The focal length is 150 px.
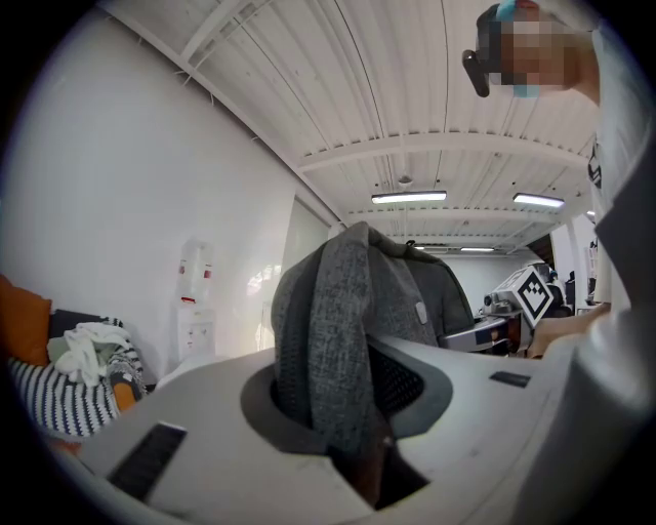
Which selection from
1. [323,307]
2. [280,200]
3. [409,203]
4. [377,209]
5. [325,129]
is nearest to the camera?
[323,307]

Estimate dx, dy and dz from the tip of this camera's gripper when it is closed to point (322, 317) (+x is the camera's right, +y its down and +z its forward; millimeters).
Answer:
(-14, -25, -37)

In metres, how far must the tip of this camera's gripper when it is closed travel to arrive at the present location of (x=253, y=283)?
1.835

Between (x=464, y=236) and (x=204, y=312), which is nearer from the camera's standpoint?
(x=204, y=312)

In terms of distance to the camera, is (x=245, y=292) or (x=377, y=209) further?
(x=377, y=209)

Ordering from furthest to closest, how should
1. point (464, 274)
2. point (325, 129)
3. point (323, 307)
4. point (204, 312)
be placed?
point (464, 274)
point (325, 129)
point (204, 312)
point (323, 307)

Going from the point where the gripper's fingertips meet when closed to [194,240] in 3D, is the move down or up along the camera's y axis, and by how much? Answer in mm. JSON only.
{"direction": "up", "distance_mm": 207}

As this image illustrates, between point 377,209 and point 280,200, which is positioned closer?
point 280,200

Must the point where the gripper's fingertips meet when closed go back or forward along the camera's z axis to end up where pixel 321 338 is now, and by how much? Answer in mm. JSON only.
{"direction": "back", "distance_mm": 42}

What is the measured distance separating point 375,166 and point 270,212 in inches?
64.24

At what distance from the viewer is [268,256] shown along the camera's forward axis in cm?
186.6

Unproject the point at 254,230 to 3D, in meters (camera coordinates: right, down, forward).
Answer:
(-0.939, -0.327, 1.667)

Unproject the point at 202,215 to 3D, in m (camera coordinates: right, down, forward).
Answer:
(-1.191, -0.381, 1.112)

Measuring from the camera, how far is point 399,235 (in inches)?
166.97

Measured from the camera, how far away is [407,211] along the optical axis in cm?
308.5

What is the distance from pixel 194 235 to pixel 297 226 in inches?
68.07

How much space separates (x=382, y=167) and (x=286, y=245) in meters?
1.887

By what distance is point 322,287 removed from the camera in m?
0.080

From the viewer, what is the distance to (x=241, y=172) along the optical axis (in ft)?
4.709

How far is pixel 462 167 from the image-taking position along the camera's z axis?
5.335 feet

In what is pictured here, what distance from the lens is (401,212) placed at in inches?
125.10

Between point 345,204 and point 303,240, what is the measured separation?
4.102 ft

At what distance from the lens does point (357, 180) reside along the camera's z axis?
96.09 inches

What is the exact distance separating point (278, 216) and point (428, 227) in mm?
3399

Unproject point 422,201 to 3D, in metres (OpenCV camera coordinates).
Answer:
(1.698, -1.108, 2.694)

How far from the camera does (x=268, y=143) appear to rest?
1.519 m

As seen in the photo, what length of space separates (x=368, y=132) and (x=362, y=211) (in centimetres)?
208.7
